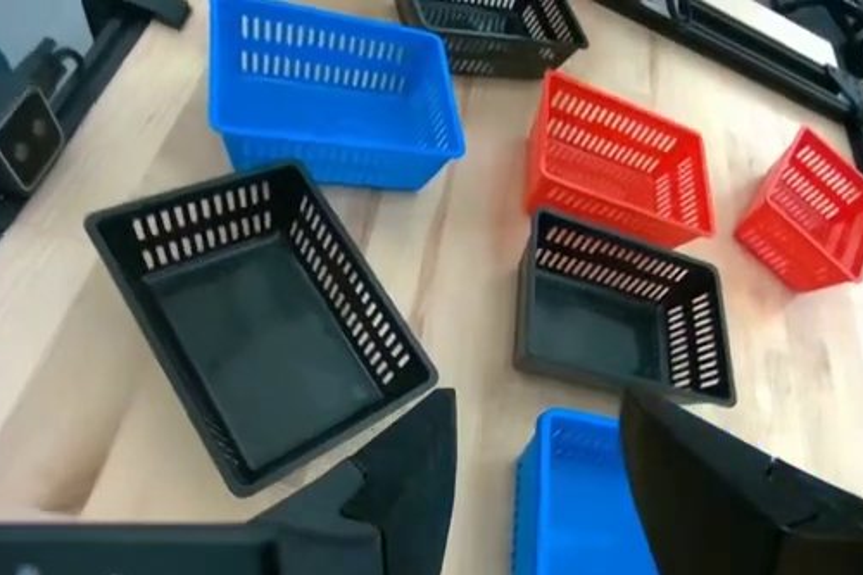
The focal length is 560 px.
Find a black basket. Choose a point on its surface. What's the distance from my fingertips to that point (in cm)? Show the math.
Where the fingertips would meet: pixel (543, 411), depth ≈ 10.9 cm
Black basket: pixel (283, 344), depth ≈ 32.3 cm
Ahead = object depth − fingertip depth = 32.3 − 10.9 = 21.4 cm
Right of the fingertips ≈ -12.8 cm
Down from the fingertips ≈ -0.2 cm
Straight-line distance = √(ahead² + right² + down²) = √(21.4² + (-12.8)² + (-0.2)²) = 24.9 cm
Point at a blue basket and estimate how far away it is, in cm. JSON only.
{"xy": [330, 80], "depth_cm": 41.0}
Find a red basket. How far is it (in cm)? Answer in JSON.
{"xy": [617, 171], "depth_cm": 49.6}
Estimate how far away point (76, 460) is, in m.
0.264
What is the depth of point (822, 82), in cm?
71.1
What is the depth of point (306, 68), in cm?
39.9
